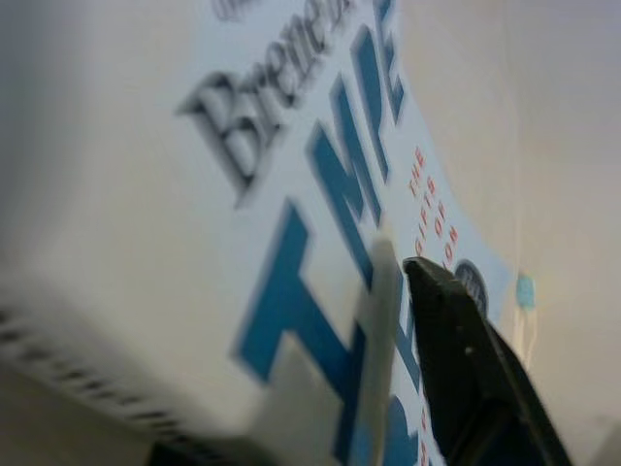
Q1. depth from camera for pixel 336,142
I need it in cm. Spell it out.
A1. nine centimetres

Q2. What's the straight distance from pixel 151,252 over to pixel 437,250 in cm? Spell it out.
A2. eleven centimetres

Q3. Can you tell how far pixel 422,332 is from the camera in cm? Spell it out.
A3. nine centimetres

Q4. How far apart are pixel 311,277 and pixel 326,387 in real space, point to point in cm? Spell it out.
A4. two centimetres

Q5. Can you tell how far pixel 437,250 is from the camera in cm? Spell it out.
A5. fourteen centimetres

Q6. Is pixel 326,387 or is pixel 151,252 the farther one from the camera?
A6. pixel 326,387

